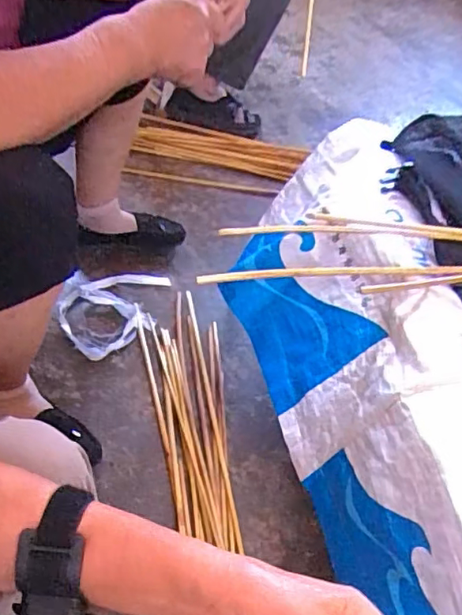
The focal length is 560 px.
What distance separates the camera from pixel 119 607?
0.923 feet

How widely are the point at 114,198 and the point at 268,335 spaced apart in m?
0.46

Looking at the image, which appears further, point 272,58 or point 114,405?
point 272,58

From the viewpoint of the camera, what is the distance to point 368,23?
194.0 centimetres

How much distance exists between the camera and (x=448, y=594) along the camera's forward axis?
487 mm

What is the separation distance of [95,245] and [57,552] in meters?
0.96

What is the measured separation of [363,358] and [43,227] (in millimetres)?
398

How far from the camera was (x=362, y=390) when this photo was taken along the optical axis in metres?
0.67

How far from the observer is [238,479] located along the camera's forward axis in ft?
2.71

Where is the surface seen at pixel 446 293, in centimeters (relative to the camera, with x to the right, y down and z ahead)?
(24.3, -0.9, 69.0)

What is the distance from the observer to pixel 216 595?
265mm

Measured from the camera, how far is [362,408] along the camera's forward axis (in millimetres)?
658

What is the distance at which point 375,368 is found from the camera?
67.2 cm

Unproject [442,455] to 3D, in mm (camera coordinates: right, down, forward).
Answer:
(203, 146, 550)

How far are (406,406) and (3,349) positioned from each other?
0.45 metres

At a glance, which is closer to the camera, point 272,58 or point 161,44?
point 161,44

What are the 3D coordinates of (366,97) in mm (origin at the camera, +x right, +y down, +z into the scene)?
(361, -559, 1755)

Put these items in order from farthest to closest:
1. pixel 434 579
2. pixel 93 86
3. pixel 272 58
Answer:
1. pixel 272 58
2. pixel 93 86
3. pixel 434 579

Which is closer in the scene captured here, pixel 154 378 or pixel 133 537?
pixel 133 537

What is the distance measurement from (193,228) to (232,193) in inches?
5.74

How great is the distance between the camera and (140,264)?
118.4cm

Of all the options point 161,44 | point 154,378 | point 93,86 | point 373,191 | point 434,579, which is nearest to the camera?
point 434,579

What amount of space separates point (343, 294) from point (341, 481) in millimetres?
247
